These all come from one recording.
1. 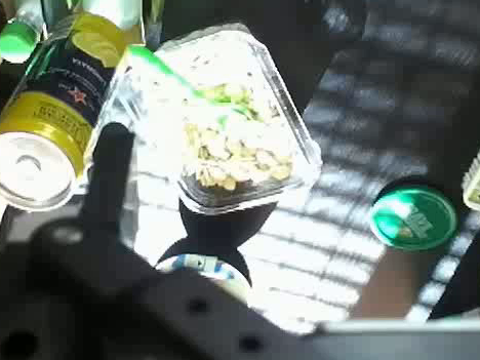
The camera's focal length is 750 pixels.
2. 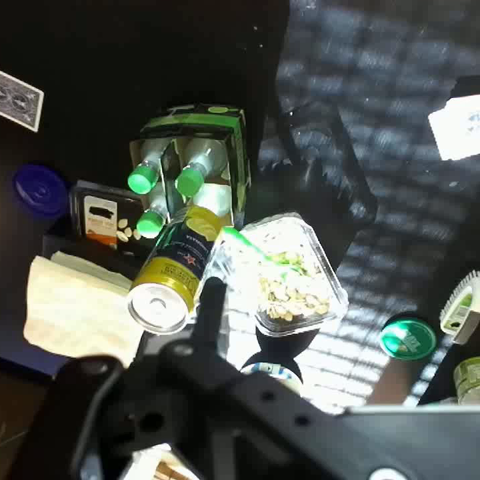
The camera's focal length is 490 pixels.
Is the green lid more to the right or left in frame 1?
right
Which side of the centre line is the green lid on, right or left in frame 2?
right
